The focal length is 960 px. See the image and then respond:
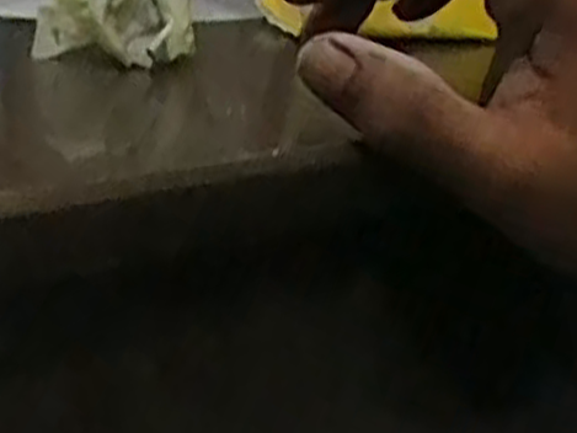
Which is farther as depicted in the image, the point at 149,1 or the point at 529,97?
the point at 149,1

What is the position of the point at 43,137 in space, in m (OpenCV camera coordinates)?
(-0.084, -0.027, 0.329)

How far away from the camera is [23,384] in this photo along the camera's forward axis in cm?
23.6

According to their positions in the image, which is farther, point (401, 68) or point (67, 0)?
point (67, 0)

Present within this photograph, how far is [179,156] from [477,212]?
111 mm

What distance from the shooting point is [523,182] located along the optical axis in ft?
0.81

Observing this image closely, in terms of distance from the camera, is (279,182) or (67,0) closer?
(279,182)

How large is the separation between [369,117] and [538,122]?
42mm

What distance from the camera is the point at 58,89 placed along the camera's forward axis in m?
0.33

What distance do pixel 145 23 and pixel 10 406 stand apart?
14.0 centimetres

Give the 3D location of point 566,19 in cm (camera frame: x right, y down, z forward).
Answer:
(6.9, -4.9, 23.7)

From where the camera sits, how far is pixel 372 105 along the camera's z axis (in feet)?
0.78

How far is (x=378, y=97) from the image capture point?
23.6 centimetres

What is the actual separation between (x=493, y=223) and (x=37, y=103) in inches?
6.38

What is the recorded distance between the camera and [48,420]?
0.807 feet

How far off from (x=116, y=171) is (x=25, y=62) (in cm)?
4.9

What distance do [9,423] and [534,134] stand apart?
14.8cm

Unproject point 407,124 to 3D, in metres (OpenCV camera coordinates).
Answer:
(0.030, -0.023, 0.237)

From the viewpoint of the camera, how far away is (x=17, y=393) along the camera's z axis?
0.23m

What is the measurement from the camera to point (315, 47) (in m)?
0.23

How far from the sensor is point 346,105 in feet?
0.79
